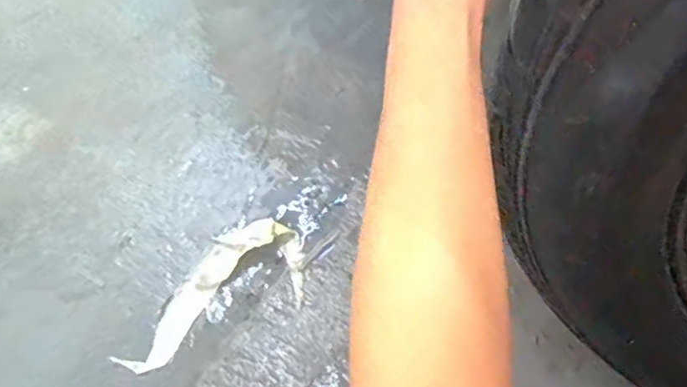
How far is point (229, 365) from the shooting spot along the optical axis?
2.150 feet

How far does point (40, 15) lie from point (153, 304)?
1.934 ft

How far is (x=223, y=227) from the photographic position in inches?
29.92

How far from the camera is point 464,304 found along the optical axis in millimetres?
258

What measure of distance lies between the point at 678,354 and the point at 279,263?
1.445 ft

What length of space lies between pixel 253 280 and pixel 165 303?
0.111m

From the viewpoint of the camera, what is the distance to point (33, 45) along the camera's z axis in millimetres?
925

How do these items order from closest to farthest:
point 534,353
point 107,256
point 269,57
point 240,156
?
point 534,353
point 107,256
point 240,156
point 269,57

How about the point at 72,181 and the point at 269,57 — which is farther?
the point at 269,57

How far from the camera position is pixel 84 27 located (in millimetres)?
958

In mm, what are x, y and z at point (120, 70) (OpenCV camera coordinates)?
(-346, -191, 896)

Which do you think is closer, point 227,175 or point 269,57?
point 227,175

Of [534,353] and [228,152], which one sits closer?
[534,353]

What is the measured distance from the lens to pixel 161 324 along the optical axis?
691 millimetres

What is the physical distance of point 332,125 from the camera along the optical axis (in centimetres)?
84.8

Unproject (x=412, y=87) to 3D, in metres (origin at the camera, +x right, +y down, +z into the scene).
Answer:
(0.033, -0.051, 0.274)

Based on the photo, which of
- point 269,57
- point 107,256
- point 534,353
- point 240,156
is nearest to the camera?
point 534,353

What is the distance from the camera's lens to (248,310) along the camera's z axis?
695 mm

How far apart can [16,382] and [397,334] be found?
0.570 meters

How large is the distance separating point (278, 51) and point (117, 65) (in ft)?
0.820

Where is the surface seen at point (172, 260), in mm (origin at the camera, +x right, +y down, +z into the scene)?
(-219, 86, 738)

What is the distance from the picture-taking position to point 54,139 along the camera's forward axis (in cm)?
83.5

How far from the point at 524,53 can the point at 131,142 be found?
0.651 metres
